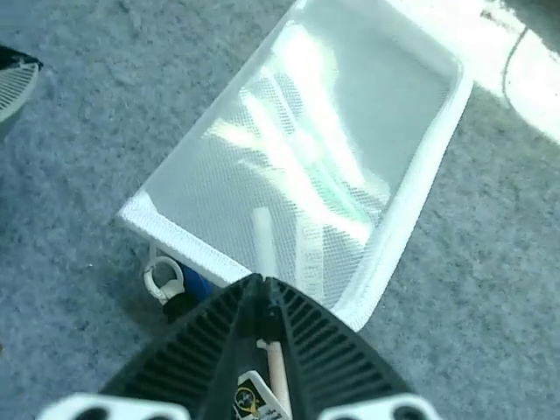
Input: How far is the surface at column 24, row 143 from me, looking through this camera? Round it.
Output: 24 centimeters or so.
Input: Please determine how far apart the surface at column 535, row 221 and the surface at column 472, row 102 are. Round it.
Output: It's about 9 centimeters.
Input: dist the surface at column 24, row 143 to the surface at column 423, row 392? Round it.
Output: Somewhere around 27 centimeters.
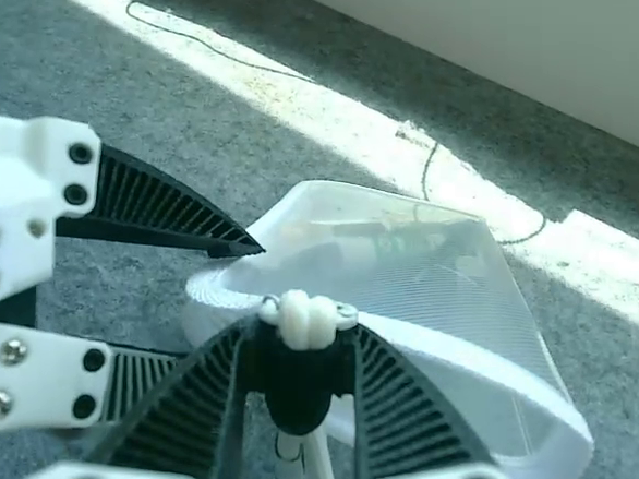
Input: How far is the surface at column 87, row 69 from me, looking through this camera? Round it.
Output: 39 centimeters or so.
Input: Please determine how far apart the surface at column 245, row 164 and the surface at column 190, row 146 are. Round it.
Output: It's about 4 centimeters.
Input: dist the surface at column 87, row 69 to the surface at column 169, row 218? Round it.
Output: Somewhere around 31 centimeters.
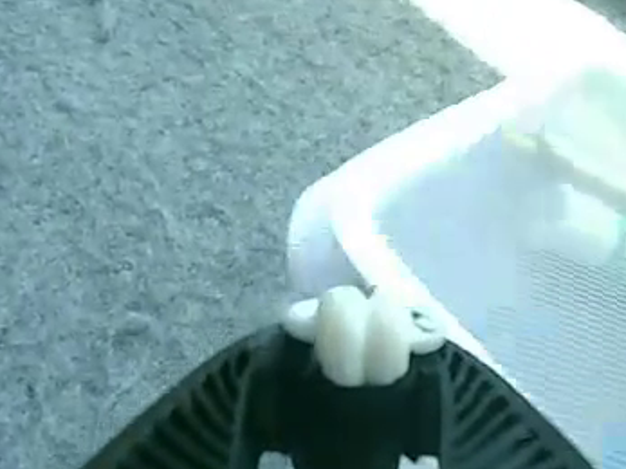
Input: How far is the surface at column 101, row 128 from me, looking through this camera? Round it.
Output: 32 centimeters or so.
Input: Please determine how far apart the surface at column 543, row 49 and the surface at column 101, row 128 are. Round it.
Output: It's about 21 centimeters.
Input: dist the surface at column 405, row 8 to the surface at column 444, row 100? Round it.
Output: Somewhere around 6 centimeters.
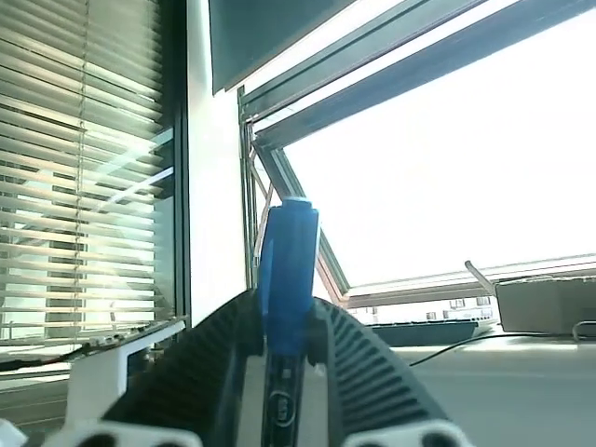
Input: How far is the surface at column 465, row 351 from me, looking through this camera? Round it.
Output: 41 centimeters or so.
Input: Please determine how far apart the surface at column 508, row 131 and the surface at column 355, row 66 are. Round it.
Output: It's about 29 centimeters.
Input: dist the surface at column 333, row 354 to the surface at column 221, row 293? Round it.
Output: Somewhere around 72 centimeters.
